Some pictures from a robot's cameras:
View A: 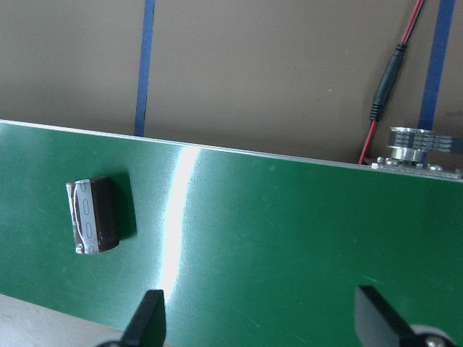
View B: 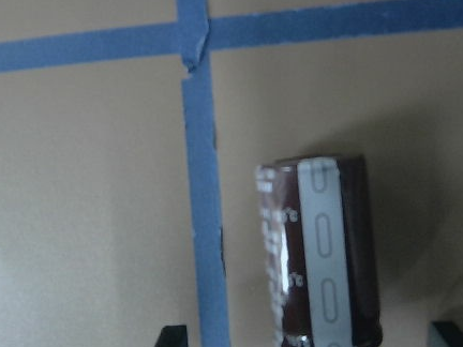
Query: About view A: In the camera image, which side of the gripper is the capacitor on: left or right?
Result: left
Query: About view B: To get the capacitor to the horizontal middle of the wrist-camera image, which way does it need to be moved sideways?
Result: left
